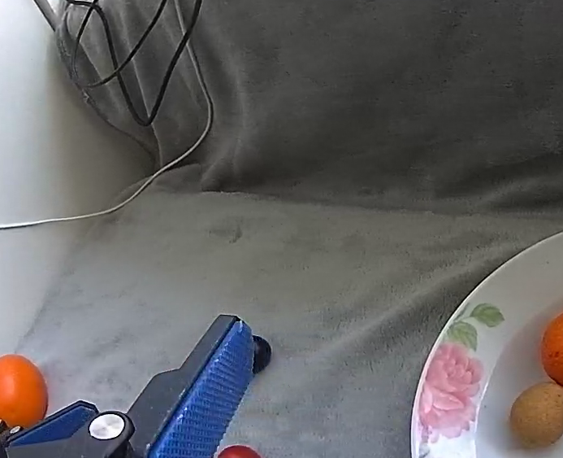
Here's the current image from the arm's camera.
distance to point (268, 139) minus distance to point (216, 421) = 276 mm
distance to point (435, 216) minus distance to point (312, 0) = 41 mm
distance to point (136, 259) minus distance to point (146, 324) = 65 mm
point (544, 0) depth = 181 mm
